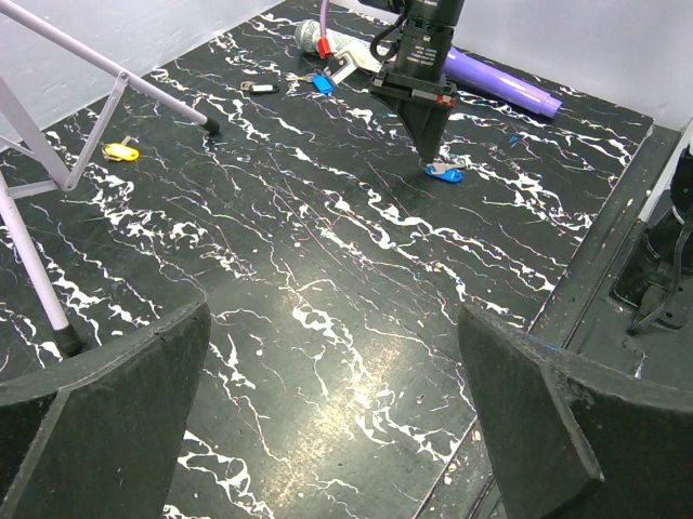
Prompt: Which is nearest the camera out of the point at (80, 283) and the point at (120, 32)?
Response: the point at (80, 283)

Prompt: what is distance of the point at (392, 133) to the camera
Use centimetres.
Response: 60.6 cm

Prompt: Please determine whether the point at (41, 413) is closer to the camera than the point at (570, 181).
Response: yes

